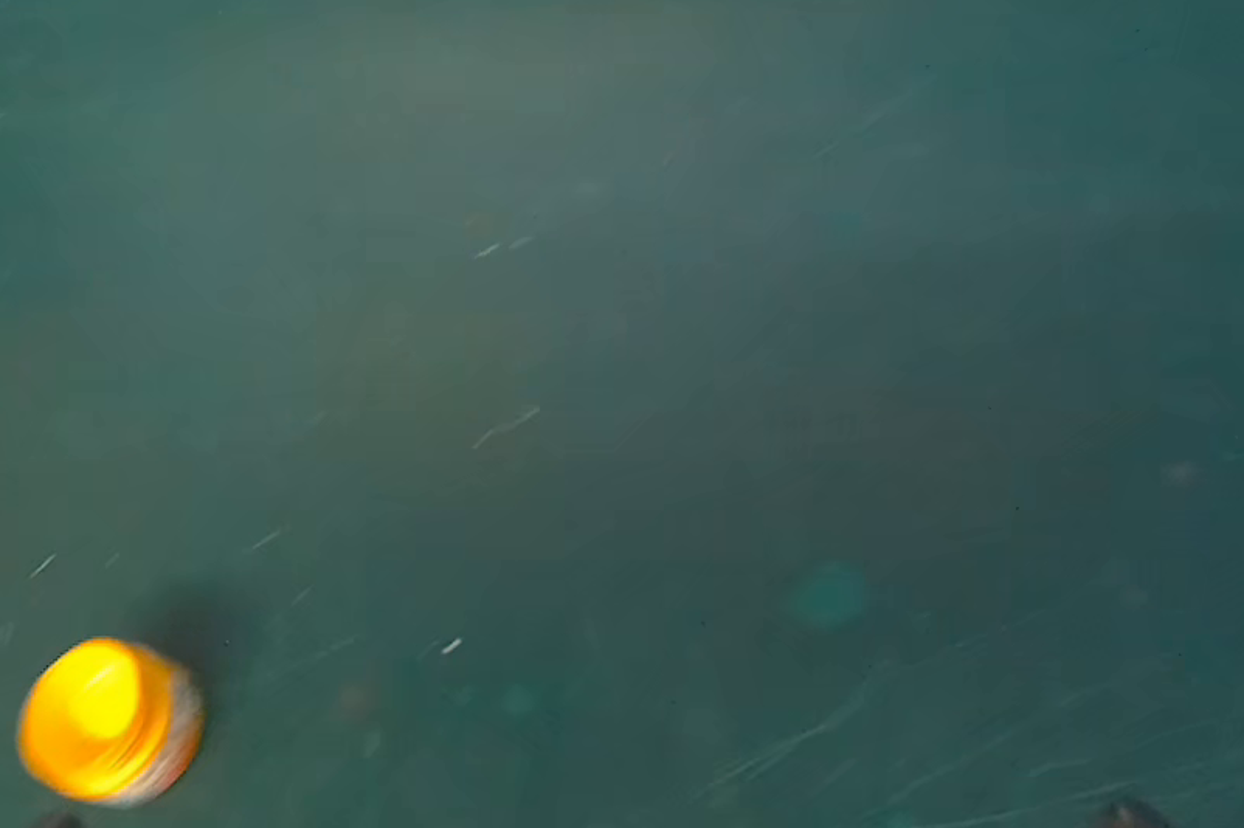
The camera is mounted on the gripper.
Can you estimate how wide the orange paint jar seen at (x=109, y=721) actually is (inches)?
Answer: 1.8 in
